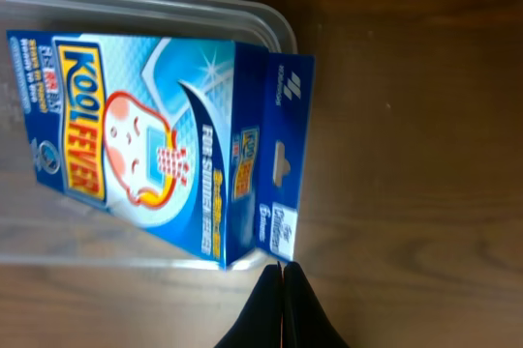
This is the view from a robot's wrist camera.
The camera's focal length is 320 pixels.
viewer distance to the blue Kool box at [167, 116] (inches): 5.7
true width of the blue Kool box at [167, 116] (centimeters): 10.0
